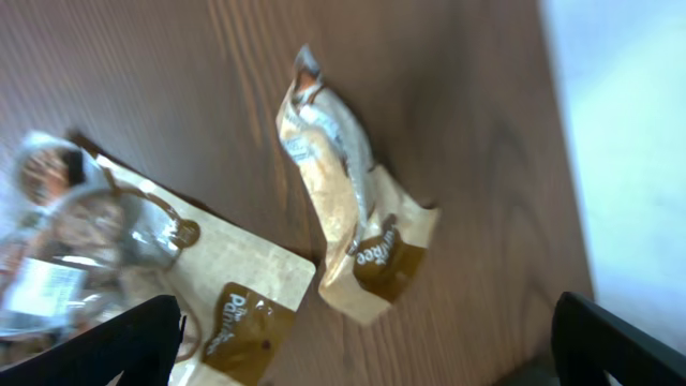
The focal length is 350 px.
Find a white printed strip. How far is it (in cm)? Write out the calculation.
Pixel: (48, 283)
Endpoints: (38, 315), (50, 264)
Size in the image = √((50 - 38)² + (315 - 264)²) = 52 px
True size ≈ 3.2 cm
Depth = focal length · true size / size in the image = 350 · 3.2 / 52 = 21.5 cm
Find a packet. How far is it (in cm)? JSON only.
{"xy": [377, 226], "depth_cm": 29.1}
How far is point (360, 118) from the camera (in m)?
0.326
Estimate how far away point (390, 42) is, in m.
0.326
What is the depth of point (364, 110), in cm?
32.6
